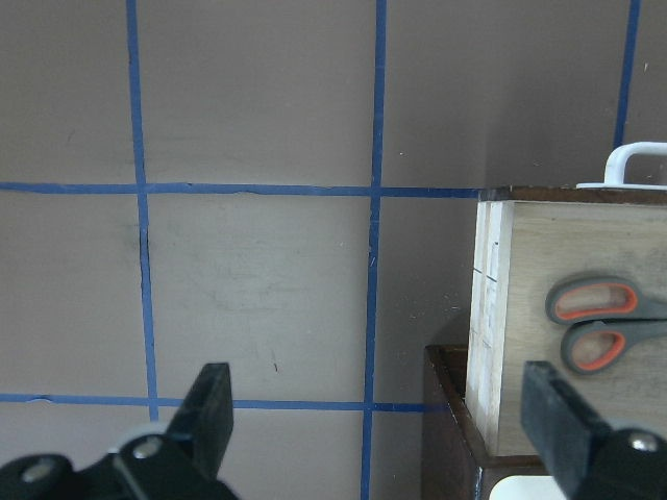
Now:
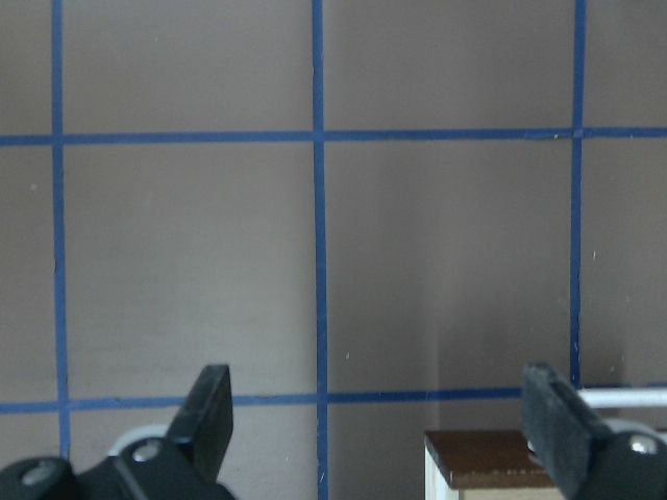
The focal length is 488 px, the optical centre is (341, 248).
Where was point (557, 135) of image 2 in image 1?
out of view
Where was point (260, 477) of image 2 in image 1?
[316, 263]
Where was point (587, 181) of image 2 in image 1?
out of view
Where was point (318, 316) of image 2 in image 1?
[375, 115]
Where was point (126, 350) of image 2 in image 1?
[197, 141]
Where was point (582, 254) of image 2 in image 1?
[633, 66]
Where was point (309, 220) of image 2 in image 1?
[371, 19]
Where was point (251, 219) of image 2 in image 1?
[315, 16]
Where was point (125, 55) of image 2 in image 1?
out of view
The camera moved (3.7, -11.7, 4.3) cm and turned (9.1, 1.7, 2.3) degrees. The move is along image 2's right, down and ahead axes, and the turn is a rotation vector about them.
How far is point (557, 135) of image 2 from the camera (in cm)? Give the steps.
In image 1: out of view, so can't triangulate
Estimated depth ≈ 45.5 cm
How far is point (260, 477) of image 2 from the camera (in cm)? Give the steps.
In image 1: (316, 263)
Lens distortion: small
With the camera's turn undone = (316, 263) rotated by (-9.1, -1.7, -2.3) degrees = (303, 343)
Parallax in y = 343 - 477 = -134 px
Pixels from centre = 343 - 248 = 95 px
Depth = (focal length · move down - pixels from centre · move ahead) / parallax = (488 · (-11.7) - 95 · 4.3) / (-134) = (-5709.6 - 408.5) / (-134) = -6118.1 / (-134) = 45.7 cm
